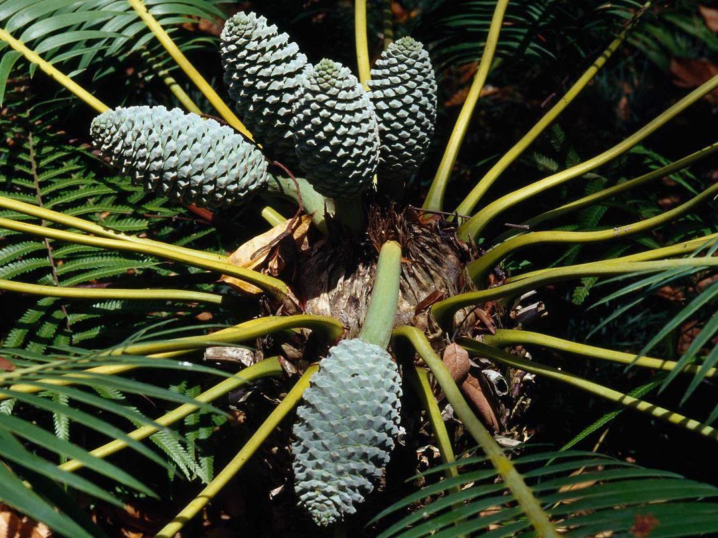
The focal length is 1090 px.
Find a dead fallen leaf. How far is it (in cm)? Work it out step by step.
Location: (262, 257)
Edges: (226, 282), (310, 216)
Span in pixels = √((310 − 226)² + (282 − 216)²) = 107 px
Physical span ≈ 12.9 cm
Depth = focal length × physical span ÷ span in pixels = 1090 × 12.9 ÷ 107 = 131.4 cm
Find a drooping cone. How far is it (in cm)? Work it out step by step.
Location: (345, 429)
Edges: (320, 524), (368, 342)
Span in pixels = √((368 − 320)² + (524 − 342)²) = 188 px
Physical span ≈ 18.4 cm
Depth = focal length × physical span ÷ span in pixels = 1090 × 18.4 ÷ 188 = 106.7 cm
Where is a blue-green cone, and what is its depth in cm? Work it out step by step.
Location: (181, 155)
Edges: (92, 126), (266, 183)
Span in pixels = √((266 − 92)² + (183 − 126)²) = 183 px
Physical span ≈ 20.6 cm
Depth = focal length × physical span ÷ span in pixels = 1090 × 20.6 ÷ 183 = 122.7 cm
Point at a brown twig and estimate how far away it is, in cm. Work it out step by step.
Location: (43, 221)
Edges: (29, 132), (67, 329)
Span in pixels = √((67 − 29)² + (329 − 132)²) = 201 px
Physical span ≈ 27.8 cm
Depth = focal length × physical span ÷ span in pixels = 1090 × 27.8 ÷ 201 = 150.8 cm
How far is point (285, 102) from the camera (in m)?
1.26
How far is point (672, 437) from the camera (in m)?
1.50
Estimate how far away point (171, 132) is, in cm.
120.7
